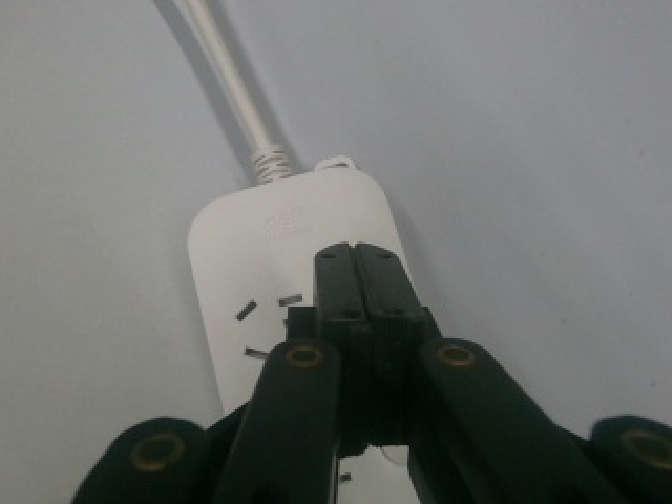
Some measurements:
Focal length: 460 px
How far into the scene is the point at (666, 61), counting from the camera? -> 19 cm
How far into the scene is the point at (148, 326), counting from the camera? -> 17 cm
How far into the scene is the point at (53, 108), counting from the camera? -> 18 cm
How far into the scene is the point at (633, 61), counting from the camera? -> 19 cm
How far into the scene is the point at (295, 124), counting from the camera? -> 18 cm
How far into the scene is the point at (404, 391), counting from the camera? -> 8 cm
